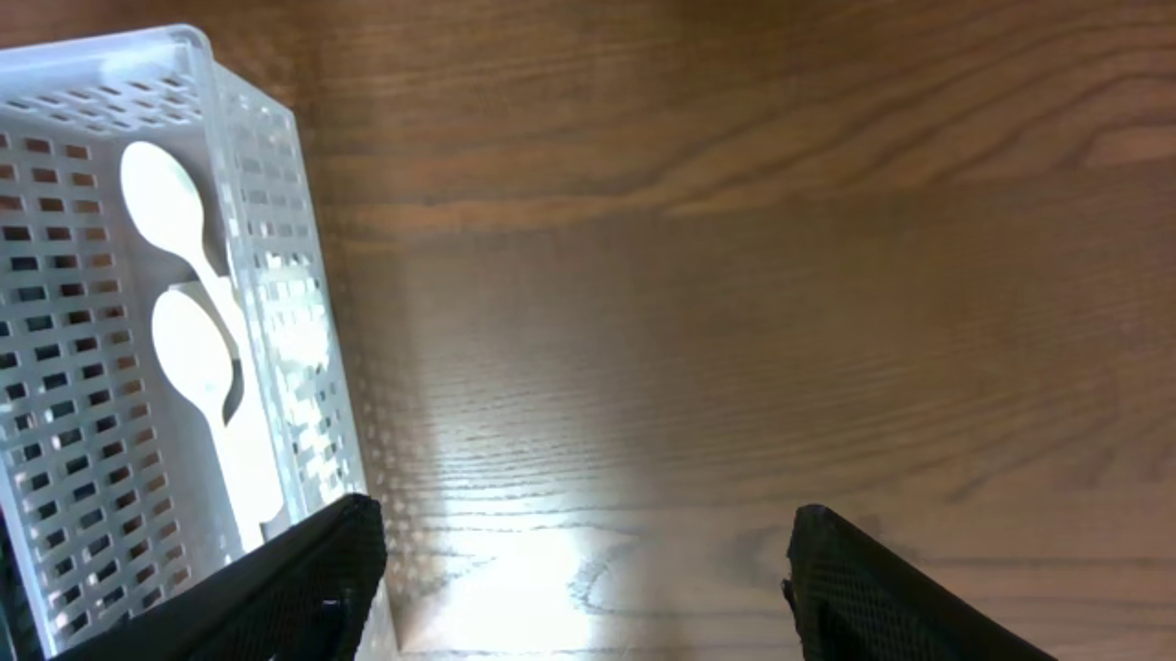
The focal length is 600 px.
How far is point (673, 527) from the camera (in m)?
0.341
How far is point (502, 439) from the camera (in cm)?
33.3
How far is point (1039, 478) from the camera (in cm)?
33.6
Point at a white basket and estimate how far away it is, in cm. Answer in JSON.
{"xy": [113, 487], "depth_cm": 29.2}
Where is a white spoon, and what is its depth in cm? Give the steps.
Position in the image: (186, 336)
Endpoints: (165, 292), (266, 520)
Size in pixels = √((266 - 165)² + (520 - 292)²) = 249 px
True size ≈ 13.2 cm
Distance = focal length × true size / size in pixels = 600 × 13.2 / 249 = 31.8 cm
